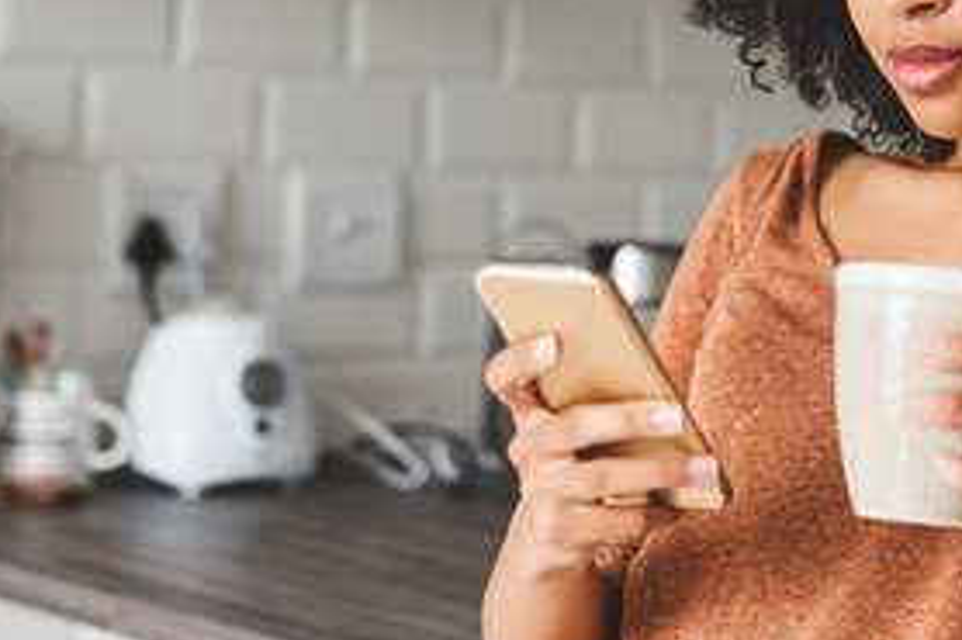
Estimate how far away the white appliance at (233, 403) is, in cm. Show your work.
Endpoints: (123, 406), (312, 407)
True size ≈ 18.1 cm
Size in the image = √((312 − 123)² + (407 − 406)²) = 189 px
Focal length ≈ 2570 px
Distance from the camera = focal length × true size / size in the image = 2570 × 18.1 / 189 = 246.1 cm
